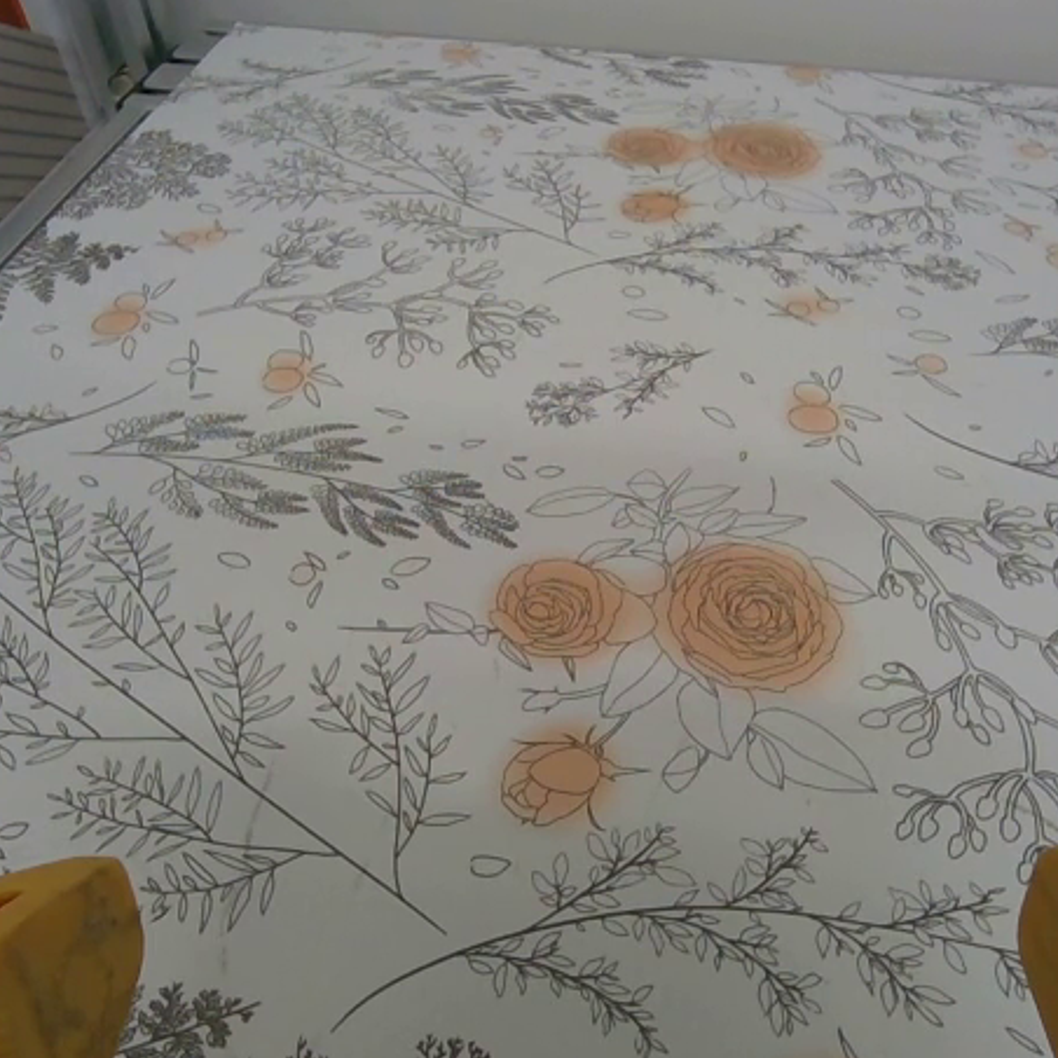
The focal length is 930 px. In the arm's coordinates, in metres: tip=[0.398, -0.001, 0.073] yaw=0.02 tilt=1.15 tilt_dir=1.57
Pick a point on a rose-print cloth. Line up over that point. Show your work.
Rose-print cloth: at (581, 532)
Going straight down, the gripper lands at: (569, 1055)
Offset right in the picture: about 0.003 m
Offset up in the picture: about 0.109 m
Picture right, in the arm's axes = (cos(yaw), sin(yaw)) = (cos(0.02), sin(0.02)) = (1.000, 0.020)
Picture up, in the arm's axes = (-sin(yaw), cos(yaw)) = (-0.020, 1.000)
Move = offset right * picture right + offset up * picture up = 0.003 * (1.000, 0.020) + 0.109 * (-0.020, 1.000) = (0.001, 0.109) m
New position = tip + move = (0.398, -0.001) + (0.001, 0.109) = (0.399, 0.108) m
Length of the move = sqrt(0.001^2 + 0.109^2) = 0.109 m
Lined up before the move (within 0.02 m)? 0.109 >= 0.02, so no
